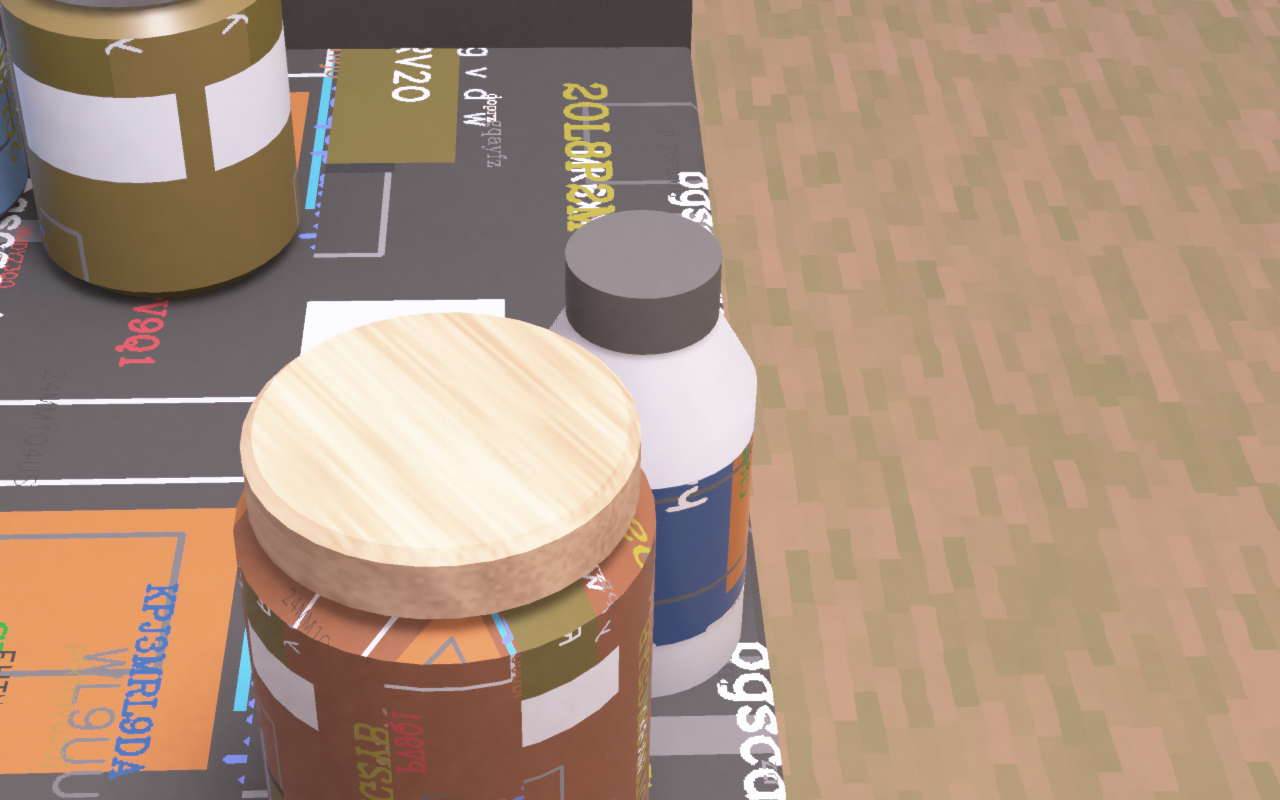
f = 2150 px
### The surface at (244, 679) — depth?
roughly 454 mm

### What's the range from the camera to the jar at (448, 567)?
roughly 326 mm

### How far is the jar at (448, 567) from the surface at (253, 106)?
roughly 243 mm

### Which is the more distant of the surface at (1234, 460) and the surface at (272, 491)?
the surface at (1234, 460)

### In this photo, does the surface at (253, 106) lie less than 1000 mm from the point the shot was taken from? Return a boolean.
true

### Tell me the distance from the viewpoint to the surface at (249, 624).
roughly 358 mm

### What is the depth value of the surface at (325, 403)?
roughly 353 mm

